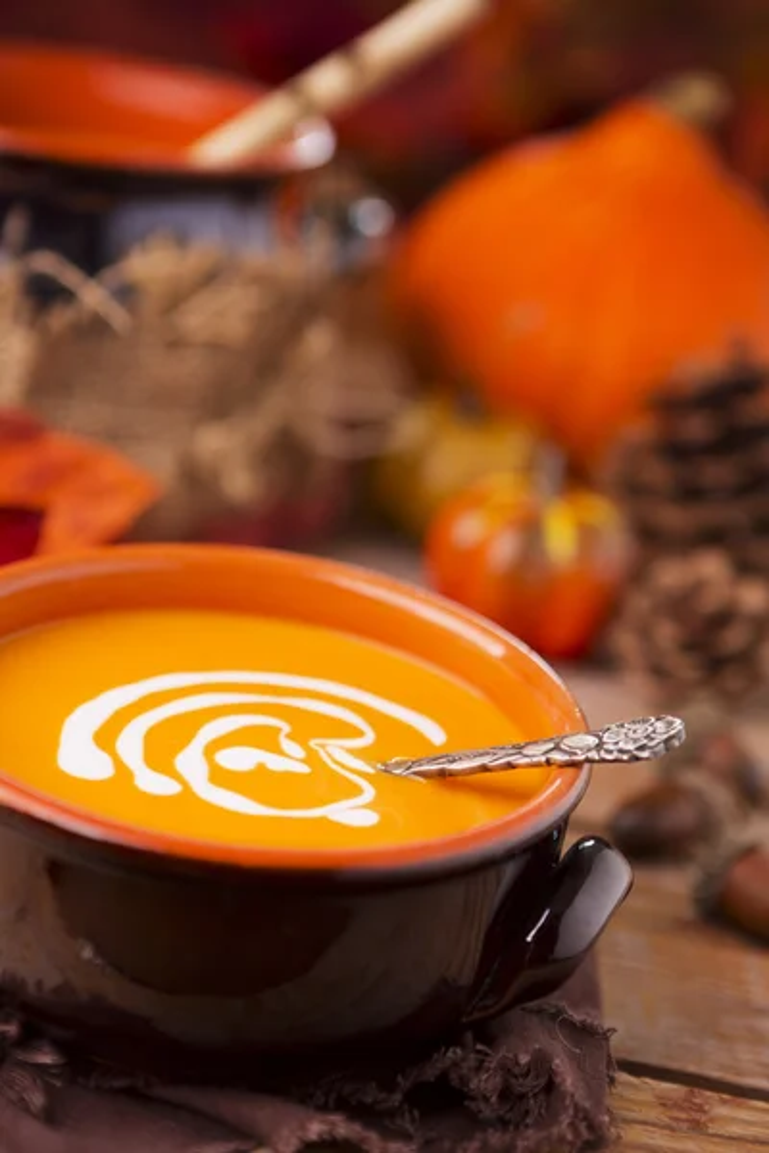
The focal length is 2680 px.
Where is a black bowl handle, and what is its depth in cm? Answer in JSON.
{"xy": [552, 929], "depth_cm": 56.5}
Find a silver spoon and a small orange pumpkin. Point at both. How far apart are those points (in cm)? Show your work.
Silver spoon: pixel (554, 752), depth ≈ 57.6 cm
Small orange pumpkin: pixel (529, 560), depth ≈ 87.6 cm
Offset in the image plane ≈ 4.4 cm
Depth offset = 87.6 - 57.6 = 30.0 cm
Total distance = sqrt(offset in the image plane^2 + depth offset^2) = sqrt(4.4^2 + 30.0^2) = 30.3 cm
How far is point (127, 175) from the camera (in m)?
0.83
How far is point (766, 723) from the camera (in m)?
0.85
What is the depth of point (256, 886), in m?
0.53
